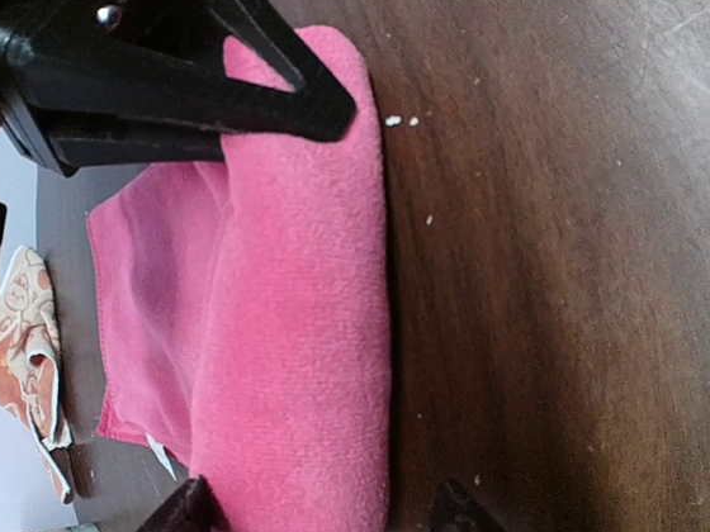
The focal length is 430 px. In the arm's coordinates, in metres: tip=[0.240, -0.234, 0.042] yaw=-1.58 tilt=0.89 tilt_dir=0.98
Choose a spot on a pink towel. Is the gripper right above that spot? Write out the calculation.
Pink towel: at (241, 269)
Going straight down, the gripper lands at: (319, 503)
Offset right in the image ~ -0.017 m
Offset up in the image ~ 0.056 m
Image right, in the arm's axes = (cos(yaw), sin(yaw)) = (cos(-1.58), sin(-1.58)) = (-0.009, -1.000)
Image up, in the arm's axes = (-sin(yaw), cos(yaw)) = (1.000, -0.009)
Move = offset right * image right + offset up * image up = -0.017 * (-0.009, -1.000) + 0.056 * (1.000, -0.009) = (0.056, 0.016) m
Target = tip + move = (0.240, -0.234) + (0.056, 0.016) = (0.296, -0.218) m
Length of the move = sqrt(0.056**2 + 0.016**2) = 0.058 m
Lined up (within 0.02 m)? 0.058 >= 0.02, so no
